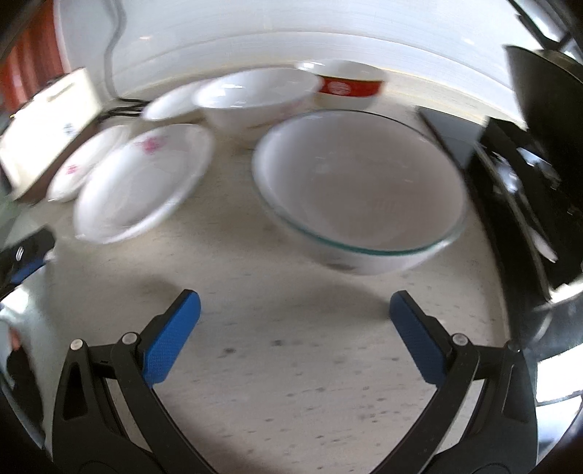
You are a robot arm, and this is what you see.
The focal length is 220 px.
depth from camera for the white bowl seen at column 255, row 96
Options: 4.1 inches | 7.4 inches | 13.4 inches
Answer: 7.4 inches
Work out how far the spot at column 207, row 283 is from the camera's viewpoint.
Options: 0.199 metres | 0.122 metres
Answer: 0.122 metres
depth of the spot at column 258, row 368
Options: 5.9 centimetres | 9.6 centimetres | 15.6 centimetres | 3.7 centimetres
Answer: 9.6 centimetres
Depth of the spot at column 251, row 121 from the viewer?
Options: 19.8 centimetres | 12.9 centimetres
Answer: 12.9 centimetres
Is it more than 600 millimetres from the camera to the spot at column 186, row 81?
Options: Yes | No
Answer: No
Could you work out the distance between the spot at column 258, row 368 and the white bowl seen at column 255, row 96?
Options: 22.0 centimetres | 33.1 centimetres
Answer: 22.0 centimetres
